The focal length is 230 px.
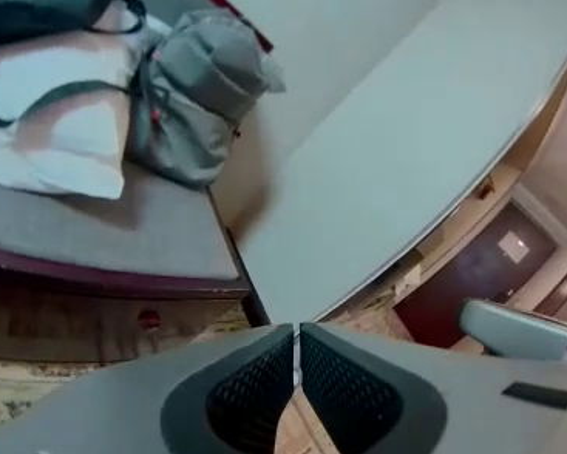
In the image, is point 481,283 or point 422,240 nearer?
point 422,240

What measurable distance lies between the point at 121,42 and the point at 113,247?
36.4 centimetres

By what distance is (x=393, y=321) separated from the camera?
248.1cm

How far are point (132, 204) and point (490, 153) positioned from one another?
1.011m

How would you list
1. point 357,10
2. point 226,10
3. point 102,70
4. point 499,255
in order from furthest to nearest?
point 499,255, point 357,10, point 226,10, point 102,70

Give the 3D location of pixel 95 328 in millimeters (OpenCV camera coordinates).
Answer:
(-342, 191, 349)

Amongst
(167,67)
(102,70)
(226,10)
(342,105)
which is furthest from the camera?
(342,105)

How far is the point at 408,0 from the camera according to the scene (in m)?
0.670

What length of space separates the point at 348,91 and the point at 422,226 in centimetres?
68.7

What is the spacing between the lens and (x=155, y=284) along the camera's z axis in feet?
1.098

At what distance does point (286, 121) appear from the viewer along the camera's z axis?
3.077ft

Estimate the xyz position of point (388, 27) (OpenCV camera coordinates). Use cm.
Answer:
(45.4, -85.9, 75.1)

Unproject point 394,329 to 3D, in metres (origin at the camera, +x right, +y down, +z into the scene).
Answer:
(1.200, 1.143, 2.328)

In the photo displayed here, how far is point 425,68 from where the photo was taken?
762mm

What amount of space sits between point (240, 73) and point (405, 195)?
0.665 metres

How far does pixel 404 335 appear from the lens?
2.421m

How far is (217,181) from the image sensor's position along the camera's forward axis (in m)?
1.012

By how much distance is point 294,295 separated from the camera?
958 millimetres

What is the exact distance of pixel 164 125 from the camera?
430mm

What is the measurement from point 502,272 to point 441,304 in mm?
833

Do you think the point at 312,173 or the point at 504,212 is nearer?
the point at 312,173

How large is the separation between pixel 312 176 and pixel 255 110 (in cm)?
37.6

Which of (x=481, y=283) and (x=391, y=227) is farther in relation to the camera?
(x=481, y=283)
